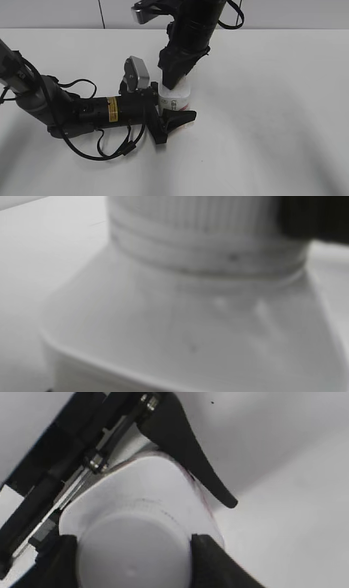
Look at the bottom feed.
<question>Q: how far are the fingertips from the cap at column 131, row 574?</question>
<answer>17 mm</answer>
